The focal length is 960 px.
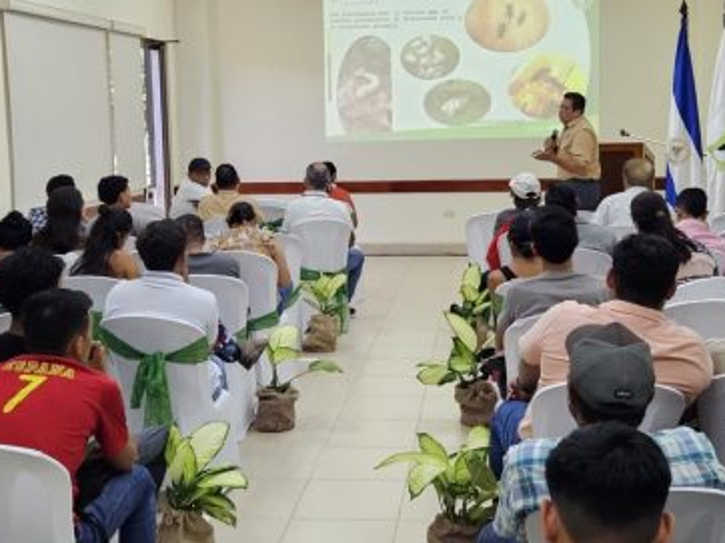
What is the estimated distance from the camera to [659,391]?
259 centimetres

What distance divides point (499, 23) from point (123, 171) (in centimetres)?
428

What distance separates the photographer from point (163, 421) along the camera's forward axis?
11.9ft

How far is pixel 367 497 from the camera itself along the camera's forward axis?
13.4 feet

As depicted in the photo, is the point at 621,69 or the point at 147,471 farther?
the point at 621,69

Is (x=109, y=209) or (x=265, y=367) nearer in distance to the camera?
(x=109, y=209)

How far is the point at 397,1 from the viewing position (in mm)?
10557

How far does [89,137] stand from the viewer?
28.2ft

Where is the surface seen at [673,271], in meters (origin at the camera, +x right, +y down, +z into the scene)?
(0.88, 0.00, 2.71)

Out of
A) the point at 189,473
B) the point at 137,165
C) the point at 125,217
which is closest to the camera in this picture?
the point at 189,473

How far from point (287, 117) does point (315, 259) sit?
16.0 feet

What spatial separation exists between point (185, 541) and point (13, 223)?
2040 millimetres

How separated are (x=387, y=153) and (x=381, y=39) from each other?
1296 mm

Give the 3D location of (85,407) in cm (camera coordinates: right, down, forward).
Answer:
(-70, 34, 251)

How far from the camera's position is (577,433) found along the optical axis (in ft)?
4.27

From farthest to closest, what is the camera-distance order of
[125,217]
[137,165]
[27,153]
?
1. [137,165]
2. [27,153]
3. [125,217]

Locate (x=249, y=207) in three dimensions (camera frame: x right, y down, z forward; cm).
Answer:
(-65, -37, 553)

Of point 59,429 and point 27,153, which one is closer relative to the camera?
point 59,429

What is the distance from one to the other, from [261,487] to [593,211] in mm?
3749

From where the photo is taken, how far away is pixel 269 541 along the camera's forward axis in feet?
12.2

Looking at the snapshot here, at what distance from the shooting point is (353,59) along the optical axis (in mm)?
10794

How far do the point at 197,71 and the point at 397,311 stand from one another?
480 centimetres

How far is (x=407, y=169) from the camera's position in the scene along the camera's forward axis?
10992 mm
